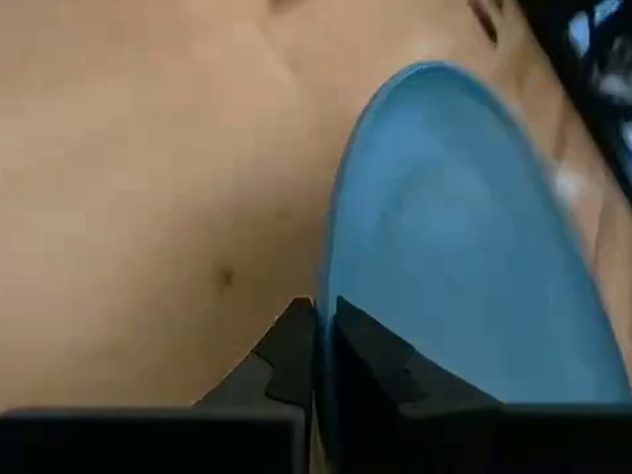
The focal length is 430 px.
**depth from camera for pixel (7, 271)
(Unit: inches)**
It's 4.9 in away.

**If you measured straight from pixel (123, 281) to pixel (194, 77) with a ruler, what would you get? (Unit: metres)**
Close to 0.101 m.

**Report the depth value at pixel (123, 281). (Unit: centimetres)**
Pixel (123, 281) sits about 14.9 cm away.

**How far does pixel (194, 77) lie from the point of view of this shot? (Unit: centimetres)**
19.4 cm, roughly.

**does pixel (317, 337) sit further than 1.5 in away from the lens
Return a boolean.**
true

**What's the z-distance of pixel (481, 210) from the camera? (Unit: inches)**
Maybe 7.8 in.

